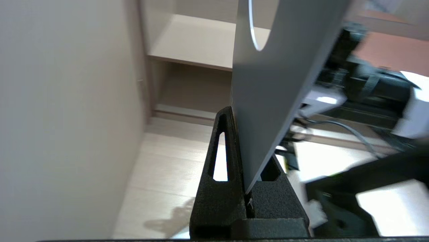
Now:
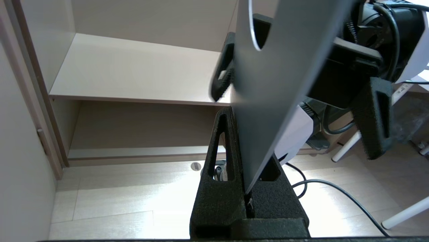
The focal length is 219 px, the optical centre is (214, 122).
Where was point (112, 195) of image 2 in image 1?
[181, 144]
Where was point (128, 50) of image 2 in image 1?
[211, 29]
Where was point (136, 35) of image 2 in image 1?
[220, 17]
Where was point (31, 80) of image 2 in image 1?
[140, 41]
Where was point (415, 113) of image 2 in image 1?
out of view
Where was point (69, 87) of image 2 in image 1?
[163, 52]
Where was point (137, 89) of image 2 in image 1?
[212, 58]
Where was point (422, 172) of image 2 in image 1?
out of view
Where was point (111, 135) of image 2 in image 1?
[189, 100]
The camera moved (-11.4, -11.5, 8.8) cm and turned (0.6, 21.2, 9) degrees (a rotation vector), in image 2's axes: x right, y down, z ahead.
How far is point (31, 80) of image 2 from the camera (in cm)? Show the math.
In image 1: (140, 41)
Lens distortion: small
Corrected for the turn = (140, 41) rotated by (-0.6, -21.2, -9) degrees = (16, 47)
Parallax in y = 47 − 80 = -33 px
Pixels from centre = 47 − 122 = -75 px
Depth = (focal length × move down − pixels from centre × move ahead) ÷ parallax = (219 × (-11.5) − (-75) × 8.8) ÷ (-33) = (-2518.5 − (-660)) ÷ (-33) = -1858.5 ÷ (-33) = 56.3 cm
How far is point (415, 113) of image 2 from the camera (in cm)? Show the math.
In image 1: out of view, so can't triangulate
Depth ≈ 162.4 cm
